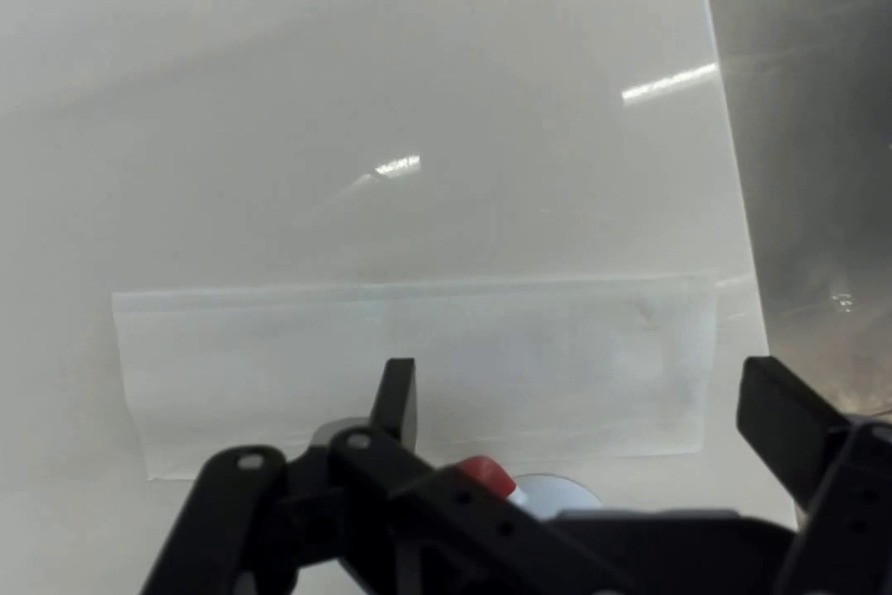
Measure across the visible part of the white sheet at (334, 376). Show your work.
Real span ≈ 23.6 cm
Endpoints: (124, 387), (712, 358)
Apparent span = √((712 - 124)² + (387 - 358)²) = 589 px
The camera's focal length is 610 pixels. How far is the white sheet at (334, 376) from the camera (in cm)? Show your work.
Distance = focal length × real span / apparent span = 610 × 23.6 / 589 = 24.4 cm
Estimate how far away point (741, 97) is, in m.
0.382
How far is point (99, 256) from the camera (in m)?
0.228
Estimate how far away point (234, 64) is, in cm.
21.0
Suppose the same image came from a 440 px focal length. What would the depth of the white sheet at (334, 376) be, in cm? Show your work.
Distance = focal length × real span / apparent span = 440 × 23.6 / 589 = 17.6 cm
